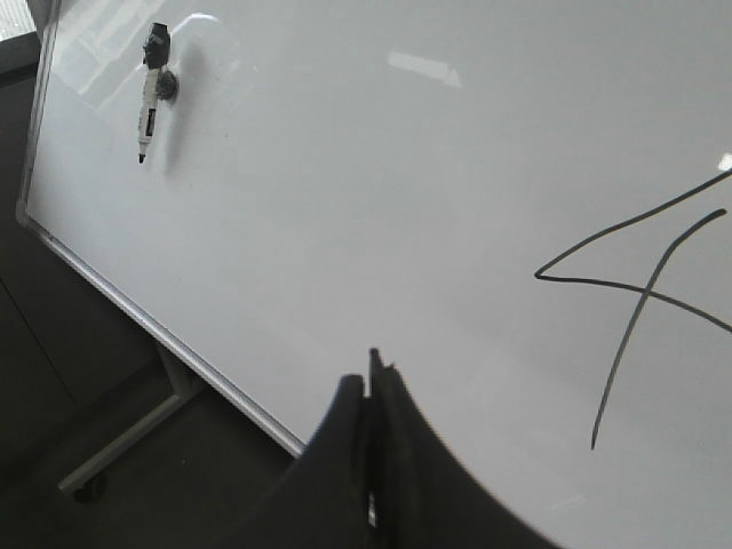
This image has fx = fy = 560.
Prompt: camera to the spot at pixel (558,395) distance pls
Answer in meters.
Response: 0.376 m

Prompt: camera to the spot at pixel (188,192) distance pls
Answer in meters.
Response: 0.572 m

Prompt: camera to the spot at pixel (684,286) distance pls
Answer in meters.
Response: 0.330 m

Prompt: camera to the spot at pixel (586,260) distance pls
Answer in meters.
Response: 0.360 m

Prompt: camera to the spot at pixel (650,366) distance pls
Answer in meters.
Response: 0.343 m

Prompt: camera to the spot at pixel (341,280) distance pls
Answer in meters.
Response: 0.471 m

